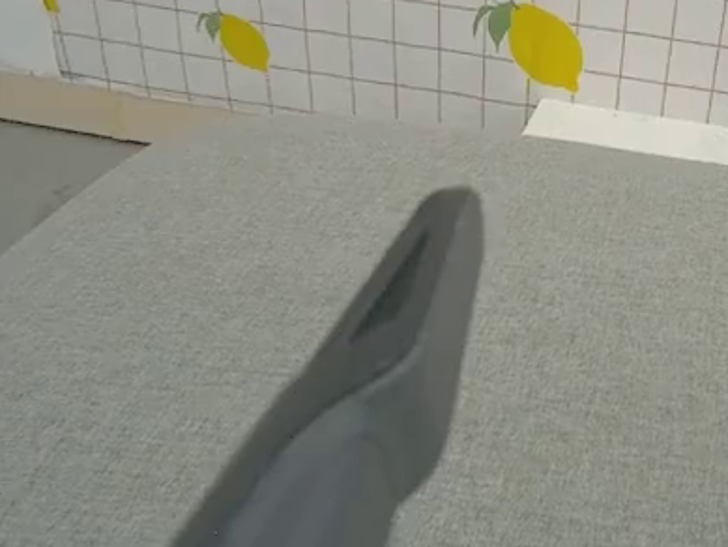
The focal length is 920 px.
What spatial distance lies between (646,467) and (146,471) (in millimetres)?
147

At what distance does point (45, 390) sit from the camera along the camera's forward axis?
342 millimetres

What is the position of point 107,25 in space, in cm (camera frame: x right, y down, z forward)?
(-28.3, -28.4, 112.5)

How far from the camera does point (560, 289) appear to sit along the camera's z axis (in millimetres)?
352

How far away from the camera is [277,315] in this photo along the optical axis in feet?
1.177

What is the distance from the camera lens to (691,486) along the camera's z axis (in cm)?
26.7

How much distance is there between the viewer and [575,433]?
0.291m

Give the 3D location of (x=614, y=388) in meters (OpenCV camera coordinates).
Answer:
(0.082, 0.039, 0.304)

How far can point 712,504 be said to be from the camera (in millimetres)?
262

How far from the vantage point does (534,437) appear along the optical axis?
0.293 metres

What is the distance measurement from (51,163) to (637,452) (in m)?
1.034

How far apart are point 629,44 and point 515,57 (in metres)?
0.125

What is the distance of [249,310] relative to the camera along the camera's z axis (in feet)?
1.190

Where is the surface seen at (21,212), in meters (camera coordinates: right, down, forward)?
(-0.355, -0.071, 1.113)

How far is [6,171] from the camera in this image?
1.192m

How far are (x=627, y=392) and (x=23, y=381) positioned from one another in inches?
7.82
